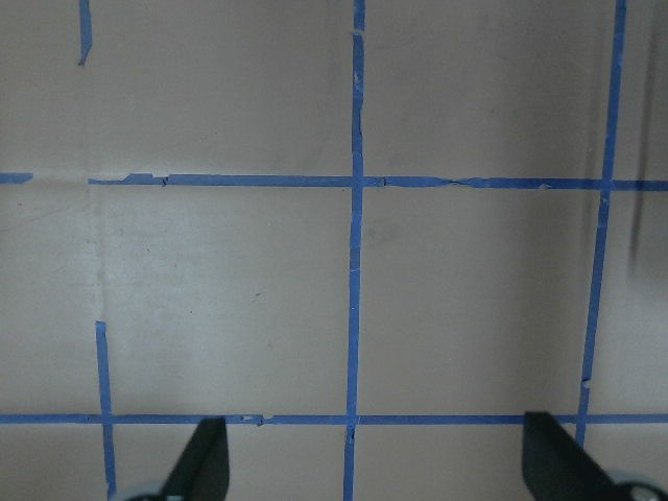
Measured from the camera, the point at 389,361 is 485 mm away.
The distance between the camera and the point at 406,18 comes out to 434 mm.
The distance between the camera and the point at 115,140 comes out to 445 mm.
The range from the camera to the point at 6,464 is 493 mm.
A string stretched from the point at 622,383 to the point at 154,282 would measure 480 mm.
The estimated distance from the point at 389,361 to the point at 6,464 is 406 mm.
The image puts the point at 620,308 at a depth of 483 mm.
